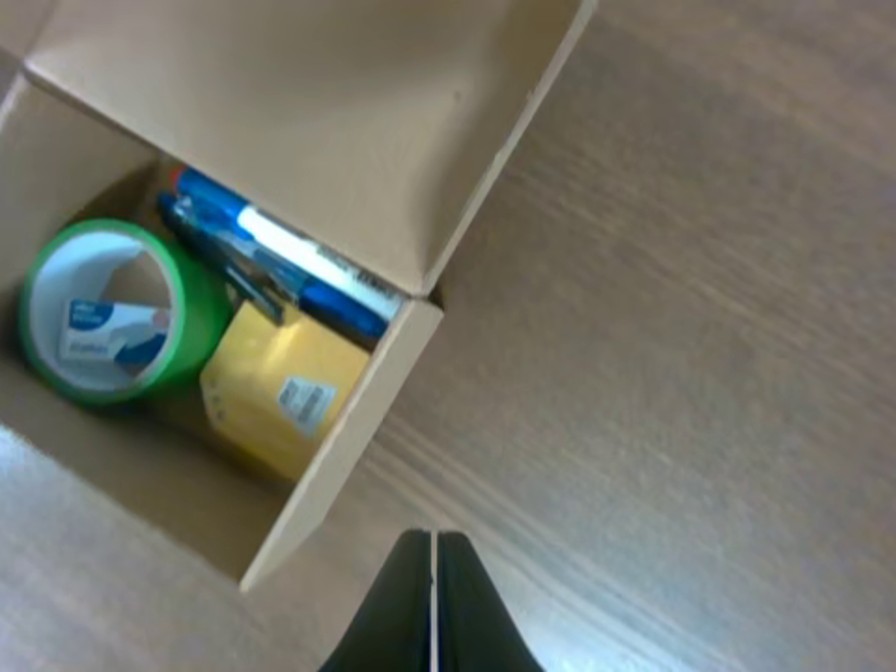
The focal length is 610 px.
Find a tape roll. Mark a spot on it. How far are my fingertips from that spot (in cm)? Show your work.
Where the fingertips would meet: pixel (435, 557), depth ≈ 9.5 cm
Tape roll: pixel (96, 245), depth ≈ 31.2 cm
Forward = object depth - fingertip depth = 31.2 - 9.5 = 21.7 cm
Right of the fingertips ≈ -17.7 cm
Down from the fingertips ≈ -8.1 cm
Distance = √(forward² + right² + down²) = √(21.7² + (-17.7)² + (-8.1)²) = 29.2 cm
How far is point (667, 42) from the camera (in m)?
0.310
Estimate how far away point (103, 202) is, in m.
0.323
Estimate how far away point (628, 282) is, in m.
0.313
